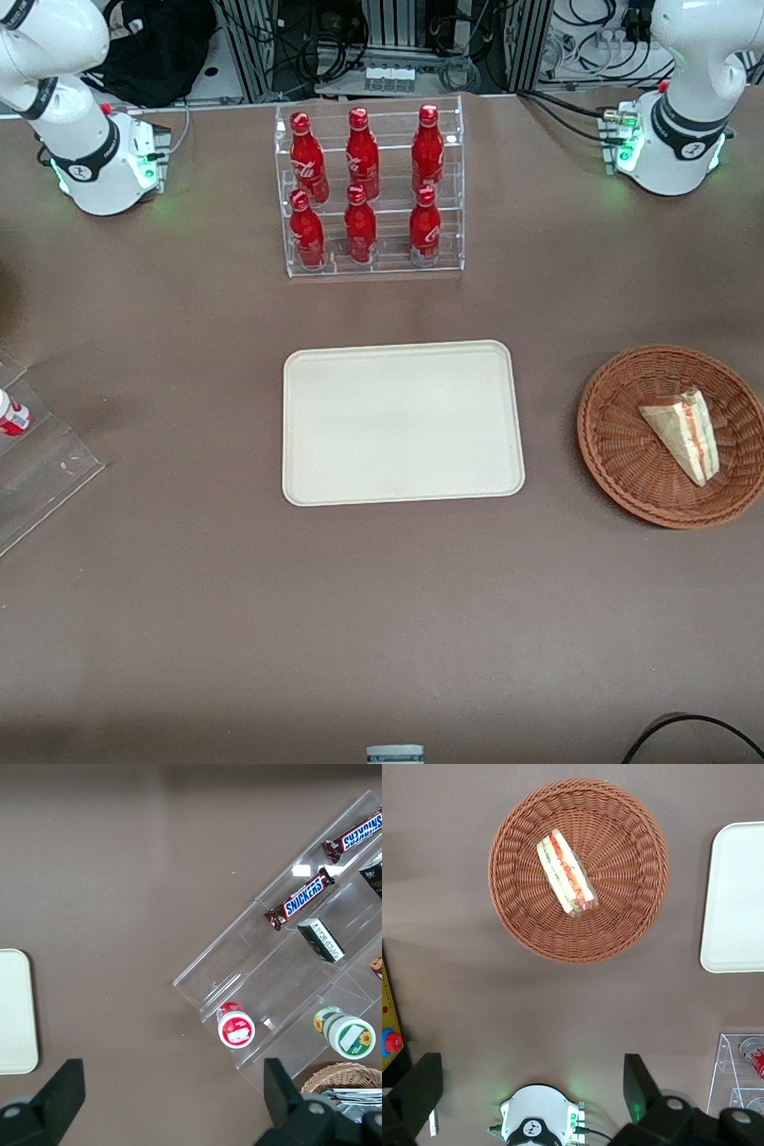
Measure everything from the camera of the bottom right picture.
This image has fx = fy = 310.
Say how far the spot at (558, 1132) is from the spot at (534, 1103). (Unit: mm)
Answer: 76 mm
How far away does the spot at (515, 996) sit from the point where this was shot in mm?
Answer: 641 mm
Calculate the distance from the spot at (515, 996) to the spot at (684, 882). (Unit: mm)
Answer: 391 mm
